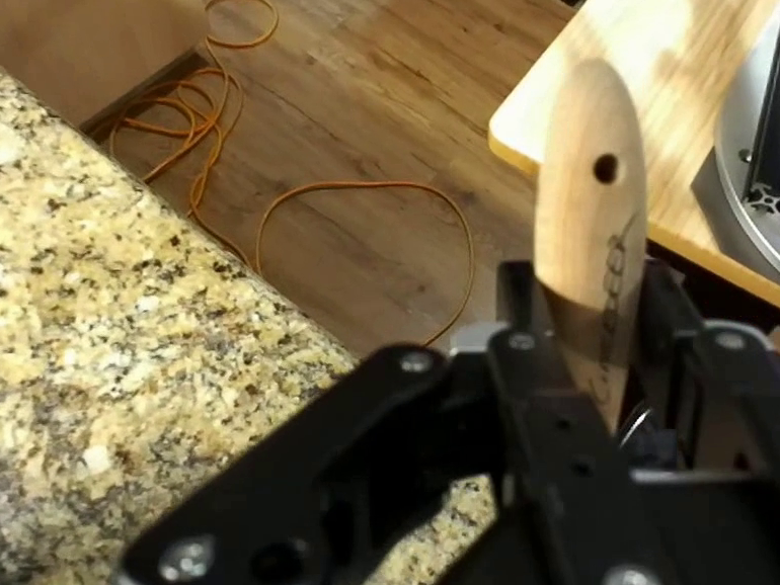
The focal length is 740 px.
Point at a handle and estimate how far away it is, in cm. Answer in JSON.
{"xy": [592, 200], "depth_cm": 14.5}
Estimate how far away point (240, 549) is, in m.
0.082
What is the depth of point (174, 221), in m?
0.477
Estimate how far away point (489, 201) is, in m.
1.527
